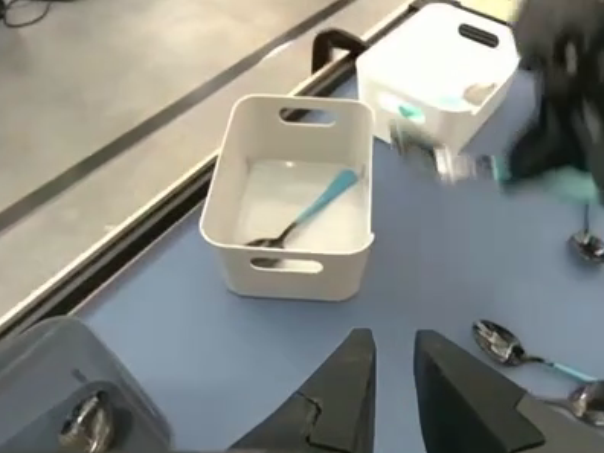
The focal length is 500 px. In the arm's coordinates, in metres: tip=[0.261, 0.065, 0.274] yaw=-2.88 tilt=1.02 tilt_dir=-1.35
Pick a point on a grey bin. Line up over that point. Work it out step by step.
Grey bin: pixel (58, 412)
Spot straight below the gripper: below the picture
Error right in the picture ≈ -0.217 m
Error up in the picture ≈ 0.091 m
Picture right, in the arm's axes = (cos(yaw), sin(yaw)) = (cos(-2.88), sin(-2.88)) = (-0.966, -0.259)
Picture up, in the arm's axes = (-sin(yaw), cos(yaw)) = (0.259, -0.966)
Move = error right * picture right + error up * picture up = -0.217 * (-0.966, -0.259) + 0.091 * (0.259, -0.966) = (0.233, -0.032) m
Goal = tip + move = (0.261, 0.065) + (0.233, -0.032) = (0.494, 0.033) m
Distance to move = sqrt(0.233^2 + (-0.032)^2) = 0.235 m
Lined up to begin with (within 0.02 m)? 0.235 >= 0.02, so no
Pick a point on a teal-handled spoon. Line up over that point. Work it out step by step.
Teal-handled spoon: pixel (340, 185)
Spot straight below the gripper: below the picture
Error right in the picture ≈ -0.006 m
Error up in the picture ≈ 0.342 m
Picture right, in the arm's axes = (cos(yaw), sin(yaw)) = (cos(-2.88), sin(-2.88)) = (-0.966, -0.259)
Picture up, in the arm's axes = (-sin(yaw), cos(yaw)) = (0.259, -0.966)
Move = error right * picture right + error up * picture up = -0.006 * (-0.966, -0.259) + 0.342 * (0.259, -0.966) = (0.094, -0.329) m
Goal = tip + move = (0.261, 0.065) + (0.094, -0.329) = (0.355, -0.264) m
Distance to move = sqrt(0.094^2 + (-0.329)^2) = 0.342 m
Lined up to begin with (within 0.02 m)? 0.342 >= 0.02, so no
